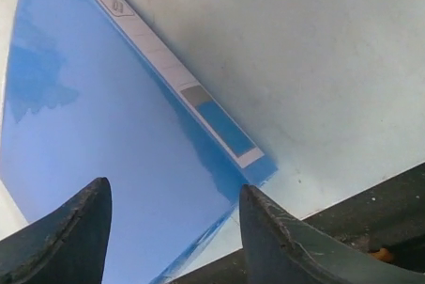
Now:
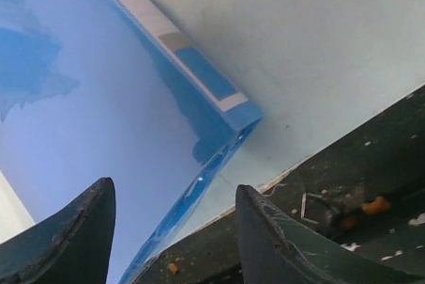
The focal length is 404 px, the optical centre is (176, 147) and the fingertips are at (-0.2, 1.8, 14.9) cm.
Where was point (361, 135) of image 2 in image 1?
[368, 191]
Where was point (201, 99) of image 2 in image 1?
[221, 154]
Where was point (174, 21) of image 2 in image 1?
[193, 71]
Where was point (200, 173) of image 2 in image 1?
[214, 222]
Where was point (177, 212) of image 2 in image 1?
[189, 253]
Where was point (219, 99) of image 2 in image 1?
[237, 155]
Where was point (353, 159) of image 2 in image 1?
[359, 211]
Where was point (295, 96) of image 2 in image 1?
[310, 155]
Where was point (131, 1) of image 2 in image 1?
[154, 54]
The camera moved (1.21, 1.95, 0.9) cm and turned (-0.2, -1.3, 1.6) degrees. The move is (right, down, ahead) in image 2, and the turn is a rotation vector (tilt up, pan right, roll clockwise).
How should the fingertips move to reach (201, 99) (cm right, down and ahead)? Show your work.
Same point in image 1: (221, 154)
Lens distortion: small
Without the rotation = (221, 154) rotated by (0.2, 1.3, -1.6) degrees = (230, 151)
Parallax in y = 151 - 99 = 52 px
Pixels from centre = 151 - 147 = 4 px
Depth = (focal length * move down - pixels from centre * move ahead) / parallax = (404 * 1.95 - 4 * 0.9) / 52 = (787.8 - 3.6) / 52 = 784.2 / 52 = 15.1 cm
Right of the camera = (x - centre x) * depth / focal length = (201 - 176) * 15.1 / 404 = 0.9 cm
Down from the camera = (y - centre y) * depth / focal length = (99 - 147) * 15.1 / 404 = -1.8 cm
From the fingertips = (right, down, depth) - fingertips = (0.9, -1.8, 15.1) - (-0.2, 1.8, 14.9) = (1.1, -3.6, 0.2) cm
Between the fingers? no
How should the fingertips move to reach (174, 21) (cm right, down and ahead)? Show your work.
Same point in image 1: (193, 71)
Lens distortion: small
Without the rotation = (193, 71) rotated by (0.2, 1.3, -1.6) degrees = (200, 69)
Parallax in y = 69 - 21 = 48 px
Pixels from centre = 69 - 147 = -78 px
Depth = (focal length * move down - pixels from centre * move ahead) / parallax = (404 * 1.95 - (-78) * 0.9) / 48 = (787.8 - (-70.2)) / 48 = 858 / 48 = 17.9 cm
Right of the camera = (x - centre x) * depth / focal length = (174 - 176) * 17.9 / 404 = -0.1 cm
Down from the camera = (y - centre y) * depth / focal length = (21 - 147) * 17.9 / 404 = -5.6 cm
From the fingertips = (right, down, depth) - fingertips = (-0.1, -5.6, 17.9) - (-0.2, 1.8, 14.9) = (0.1, -7.4, 3.0) cm
Between the fingers? no
